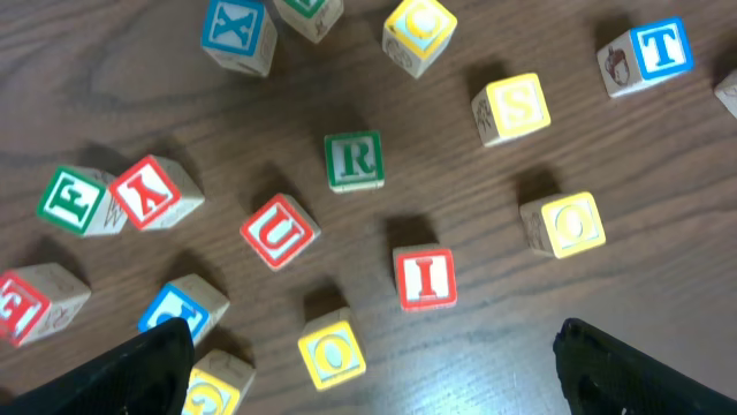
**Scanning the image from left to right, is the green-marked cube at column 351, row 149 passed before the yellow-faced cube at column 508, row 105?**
yes

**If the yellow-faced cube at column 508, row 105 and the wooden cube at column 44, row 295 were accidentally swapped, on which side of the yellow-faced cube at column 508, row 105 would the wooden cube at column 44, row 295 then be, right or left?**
right

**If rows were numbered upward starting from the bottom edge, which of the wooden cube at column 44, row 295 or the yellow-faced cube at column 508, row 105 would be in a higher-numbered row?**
the yellow-faced cube

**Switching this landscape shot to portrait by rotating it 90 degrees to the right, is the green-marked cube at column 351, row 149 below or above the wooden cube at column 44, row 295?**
below

